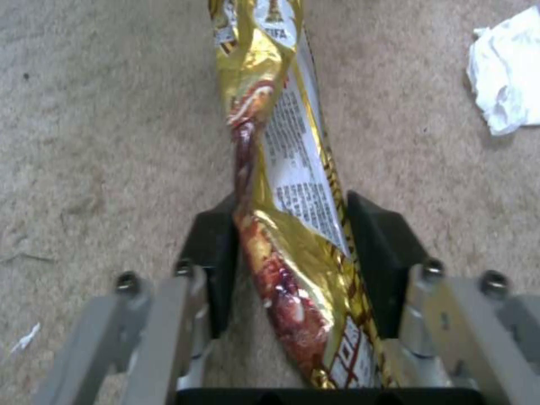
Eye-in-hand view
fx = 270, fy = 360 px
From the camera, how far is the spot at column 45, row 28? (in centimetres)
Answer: Maybe 15.5 centimetres.
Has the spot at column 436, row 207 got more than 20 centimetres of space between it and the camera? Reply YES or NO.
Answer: NO
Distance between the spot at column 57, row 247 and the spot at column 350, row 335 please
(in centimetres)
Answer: I'd say 12.3 centimetres.
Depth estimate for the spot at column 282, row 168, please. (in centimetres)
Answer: About 11.1 centimetres.
